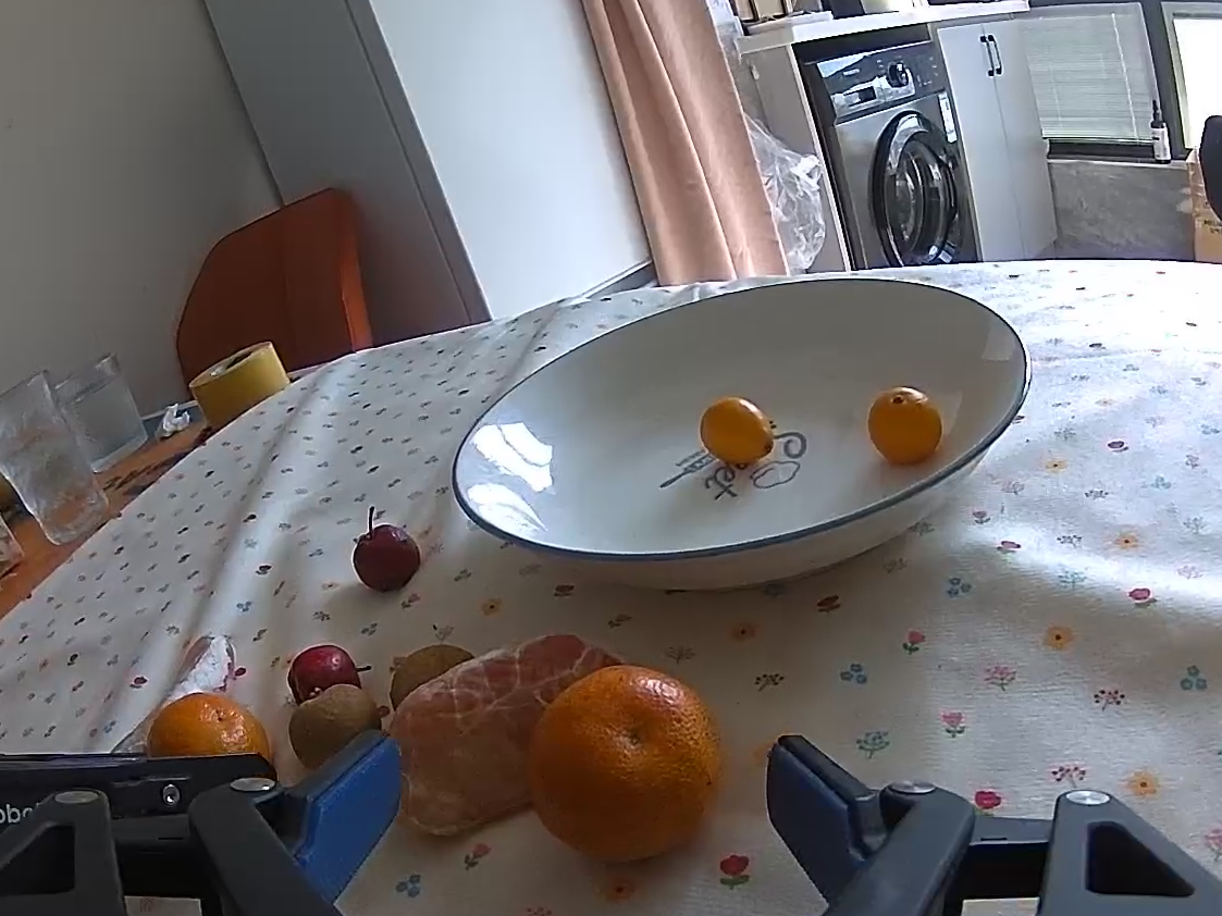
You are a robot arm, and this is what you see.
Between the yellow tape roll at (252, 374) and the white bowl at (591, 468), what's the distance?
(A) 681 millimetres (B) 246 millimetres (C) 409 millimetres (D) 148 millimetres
C
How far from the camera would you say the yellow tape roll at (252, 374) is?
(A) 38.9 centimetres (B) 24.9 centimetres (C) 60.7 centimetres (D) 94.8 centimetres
C
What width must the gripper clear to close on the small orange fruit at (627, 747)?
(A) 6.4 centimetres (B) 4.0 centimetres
B
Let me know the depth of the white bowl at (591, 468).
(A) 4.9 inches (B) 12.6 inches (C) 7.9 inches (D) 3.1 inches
B
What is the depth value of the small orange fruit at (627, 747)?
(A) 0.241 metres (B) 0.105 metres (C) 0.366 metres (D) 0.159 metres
D
